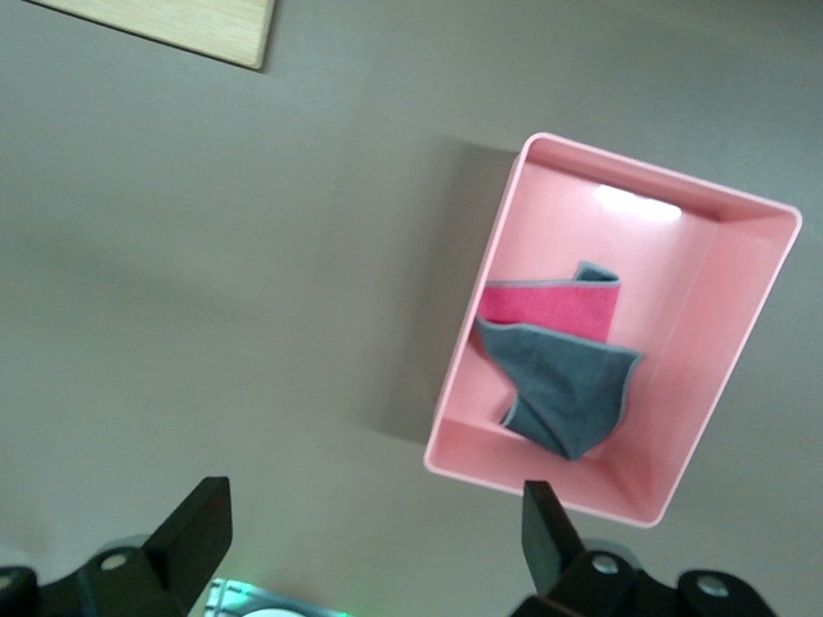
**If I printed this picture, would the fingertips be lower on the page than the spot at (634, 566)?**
No.

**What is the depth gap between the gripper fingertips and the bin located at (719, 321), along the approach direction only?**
About 307 millimetres.

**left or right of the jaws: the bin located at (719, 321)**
It's right for the bin located at (719, 321).

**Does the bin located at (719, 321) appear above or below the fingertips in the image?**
The bin located at (719, 321) appears above the fingertips in the image.

